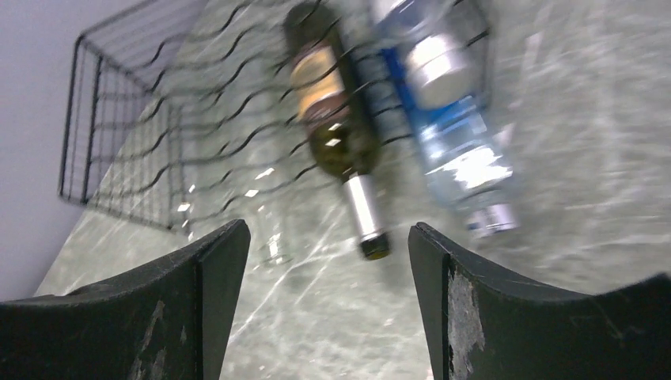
1. The spot at (177, 313) or the spot at (347, 18): which one is nearer the camera?
A) the spot at (177, 313)
B) the spot at (347, 18)
A)
2. Does the camera see the spot at (289, 332) at a greater distance than the spot at (190, 134)?
A) No
B) Yes
A)
3. If you stretched a string from the spot at (289, 332) straight to the spot at (648, 254), how long would it be?
A) 7 inches
B) 13 inches
C) 4 inches
B)
4. Compute the depth of the spot at (630, 115) in camera coordinates.
A) 3 inches
B) 27 inches
C) 6 inches
D) 12 inches
D)
5. what depth is the spot at (623, 139) at
A) 3 inches
B) 6 inches
C) 23 inches
D) 12 inches
D)
6. Tell me the distance from the viewpoint to the spot at (648, 254).
A) 23 inches
B) 16 inches
C) 7 inches
D) 11 inches
D)
7. How much is the distance from the spot at (630, 115) to the spot at (347, 18)?
A) 13 inches
B) 7 inches
C) 2 inches
D) 3 inches
A)
